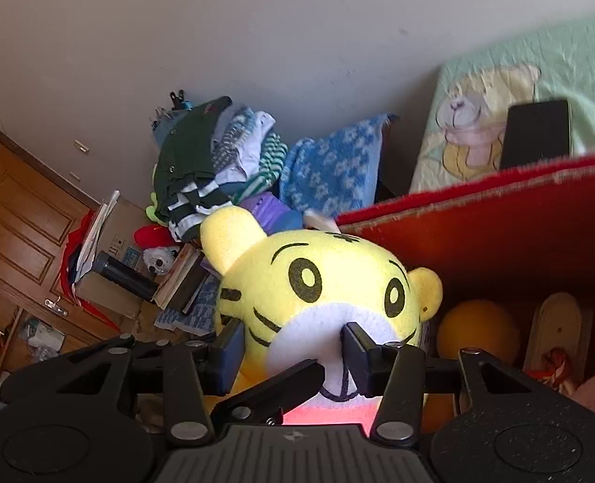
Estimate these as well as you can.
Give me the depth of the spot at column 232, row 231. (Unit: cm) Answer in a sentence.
The camera sees the spot at column 232, row 231 at a depth of 15.9 cm.
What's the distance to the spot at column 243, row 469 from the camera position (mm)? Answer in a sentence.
The z-distance from the camera to the spot at column 243, row 469 is 48 mm.
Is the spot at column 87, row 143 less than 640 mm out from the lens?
nope
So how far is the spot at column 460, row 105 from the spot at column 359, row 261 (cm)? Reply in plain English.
Straight-line distance, the spot at column 460, row 105 to the spot at column 359, row 261: 35.4 cm.
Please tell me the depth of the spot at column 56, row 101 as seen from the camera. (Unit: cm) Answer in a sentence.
From the viewpoint of this photo, the spot at column 56, row 101 is 106.3 cm away.
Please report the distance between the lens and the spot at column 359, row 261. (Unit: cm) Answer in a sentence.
From the viewpoint of this photo, the spot at column 359, row 261 is 14.5 cm away.
